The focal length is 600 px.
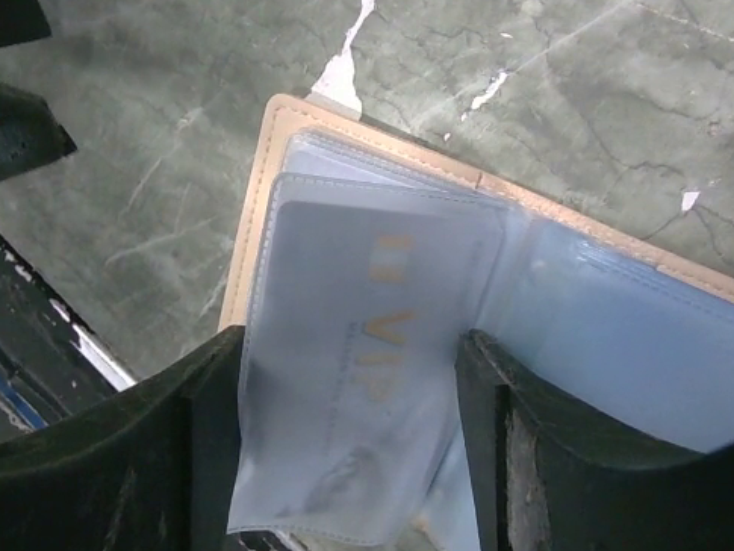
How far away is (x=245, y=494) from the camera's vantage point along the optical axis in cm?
14.6

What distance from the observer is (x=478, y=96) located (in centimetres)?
13.4

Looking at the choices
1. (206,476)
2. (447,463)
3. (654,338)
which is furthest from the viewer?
(447,463)

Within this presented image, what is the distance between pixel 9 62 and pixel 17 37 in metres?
0.041

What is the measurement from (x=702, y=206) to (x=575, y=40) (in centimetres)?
4.3

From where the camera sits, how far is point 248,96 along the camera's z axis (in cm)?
16.2

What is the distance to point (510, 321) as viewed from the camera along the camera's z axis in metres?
0.144

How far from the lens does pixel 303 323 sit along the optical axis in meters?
0.132

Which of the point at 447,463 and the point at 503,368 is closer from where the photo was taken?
the point at 503,368

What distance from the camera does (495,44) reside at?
12.9 centimetres

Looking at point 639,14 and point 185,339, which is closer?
point 639,14

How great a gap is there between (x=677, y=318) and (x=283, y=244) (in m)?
0.086

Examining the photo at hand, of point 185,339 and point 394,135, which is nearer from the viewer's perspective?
point 394,135

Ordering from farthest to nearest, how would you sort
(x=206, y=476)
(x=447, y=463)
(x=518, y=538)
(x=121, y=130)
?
(x=121, y=130) → (x=447, y=463) → (x=206, y=476) → (x=518, y=538)

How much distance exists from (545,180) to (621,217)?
0.018m

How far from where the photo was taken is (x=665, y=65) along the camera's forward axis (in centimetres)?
11.6

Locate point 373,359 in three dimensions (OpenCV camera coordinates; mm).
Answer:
(1, 20, 141)

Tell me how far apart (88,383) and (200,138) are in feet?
0.386

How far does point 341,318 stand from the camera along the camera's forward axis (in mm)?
134

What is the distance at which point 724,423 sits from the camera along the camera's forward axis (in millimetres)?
128

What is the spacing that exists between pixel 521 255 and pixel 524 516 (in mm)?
69

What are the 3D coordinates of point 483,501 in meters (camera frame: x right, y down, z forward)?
(0.023, 0.044, 0.116)

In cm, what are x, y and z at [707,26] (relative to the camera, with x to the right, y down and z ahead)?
(6.5, -4.8, 11.1)
